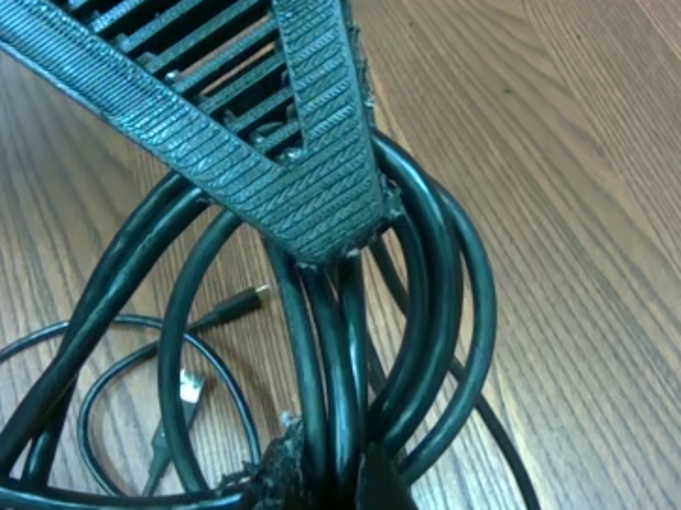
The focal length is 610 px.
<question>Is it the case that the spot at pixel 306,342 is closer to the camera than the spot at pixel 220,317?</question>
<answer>Yes.</answer>
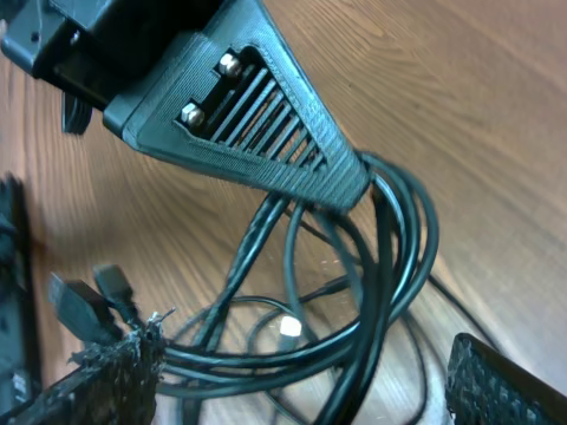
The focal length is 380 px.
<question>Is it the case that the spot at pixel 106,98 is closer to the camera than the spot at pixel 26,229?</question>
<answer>Yes.</answer>
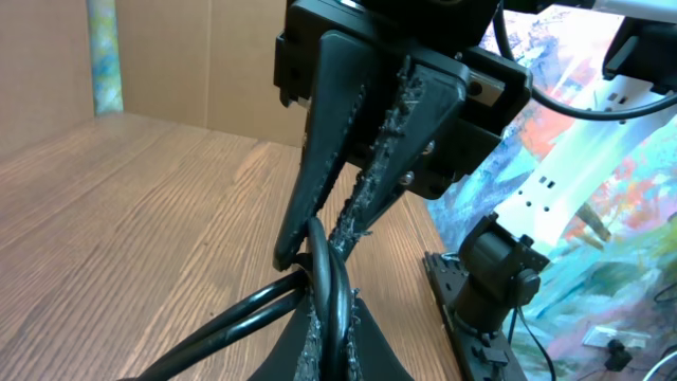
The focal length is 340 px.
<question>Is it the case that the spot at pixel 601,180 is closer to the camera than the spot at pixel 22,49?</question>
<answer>Yes.</answer>
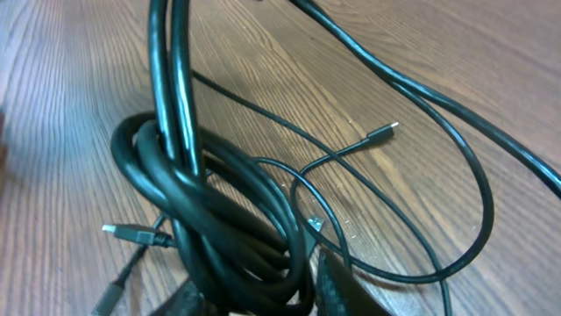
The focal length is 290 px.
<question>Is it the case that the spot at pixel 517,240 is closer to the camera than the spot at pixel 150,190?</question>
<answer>No.</answer>
